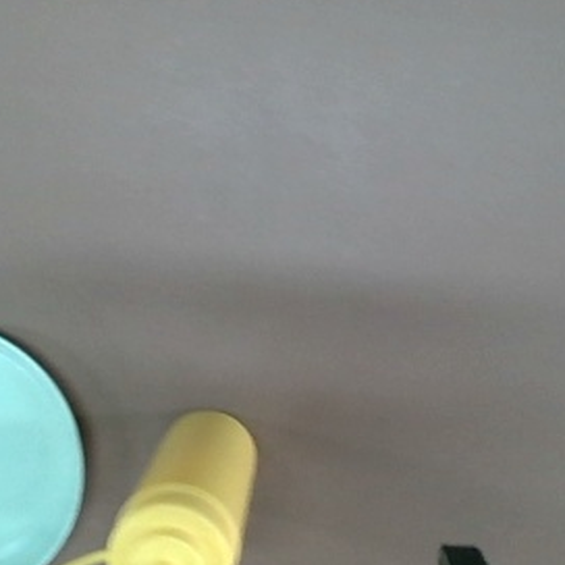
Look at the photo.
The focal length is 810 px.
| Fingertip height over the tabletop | 38.1 centimetres. |
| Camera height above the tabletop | 53.7 centimetres. |
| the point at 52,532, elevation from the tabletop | 1.7 centimetres. |
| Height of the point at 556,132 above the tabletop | 0.0 centimetres. |
